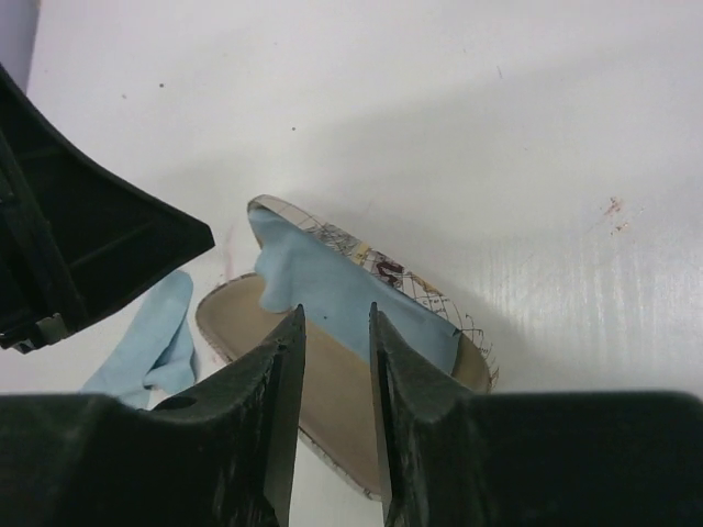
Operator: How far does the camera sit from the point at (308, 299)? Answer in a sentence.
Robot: The estimated depth of the point at (308, 299) from the camera is 9.9 inches.
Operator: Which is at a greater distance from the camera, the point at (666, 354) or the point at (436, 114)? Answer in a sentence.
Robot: Depth comparison of the point at (666, 354) and the point at (436, 114): the farther is the point at (436, 114).
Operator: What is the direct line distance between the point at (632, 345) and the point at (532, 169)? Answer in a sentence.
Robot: The Euclidean distance from the point at (632, 345) to the point at (532, 169) measures 3.6 inches.
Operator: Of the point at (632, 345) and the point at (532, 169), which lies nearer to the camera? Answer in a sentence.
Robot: Of the point at (632, 345) and the point at (532, 169), the shallower in depth is the point at (632, 345).
